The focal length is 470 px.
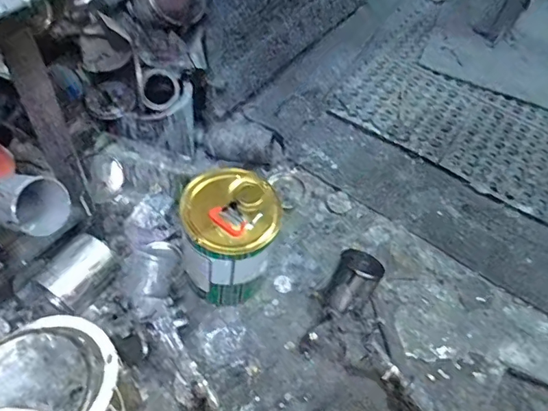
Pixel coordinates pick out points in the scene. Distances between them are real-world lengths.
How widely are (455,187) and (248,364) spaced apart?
0.605m

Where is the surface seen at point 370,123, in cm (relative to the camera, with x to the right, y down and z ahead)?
(23.7, -20.1, 115.0)

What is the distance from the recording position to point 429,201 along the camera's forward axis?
3.381ft

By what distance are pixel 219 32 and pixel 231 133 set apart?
0.204m

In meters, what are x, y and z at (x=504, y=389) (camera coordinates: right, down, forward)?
(0.395, 0.315, 0.816)

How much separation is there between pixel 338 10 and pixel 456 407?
97.5cm

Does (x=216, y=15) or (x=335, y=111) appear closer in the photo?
(x=216, y=15)

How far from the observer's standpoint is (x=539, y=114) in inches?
46.81

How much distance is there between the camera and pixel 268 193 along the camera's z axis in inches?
30.03

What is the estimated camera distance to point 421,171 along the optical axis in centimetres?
107.7

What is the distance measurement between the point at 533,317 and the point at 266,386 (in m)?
0.519

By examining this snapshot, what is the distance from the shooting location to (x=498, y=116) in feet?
3.879

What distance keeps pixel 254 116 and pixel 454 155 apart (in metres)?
0.476

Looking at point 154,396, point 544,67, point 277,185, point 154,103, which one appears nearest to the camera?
point 154,396

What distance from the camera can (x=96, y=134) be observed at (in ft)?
2.855

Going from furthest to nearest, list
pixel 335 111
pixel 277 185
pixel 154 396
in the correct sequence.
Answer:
pixel 335 111 → pixel 277 185 → pixel 154 396

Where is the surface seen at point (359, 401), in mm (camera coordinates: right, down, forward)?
(139, 319, 770)

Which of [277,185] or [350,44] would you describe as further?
[350,44]

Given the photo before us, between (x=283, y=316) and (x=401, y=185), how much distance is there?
16.28 inches

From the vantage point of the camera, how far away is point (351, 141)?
1119 millimetres

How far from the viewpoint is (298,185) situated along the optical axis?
1027 mm

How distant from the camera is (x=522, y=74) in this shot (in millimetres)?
1258

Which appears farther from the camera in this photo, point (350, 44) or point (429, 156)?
point (350, 44)
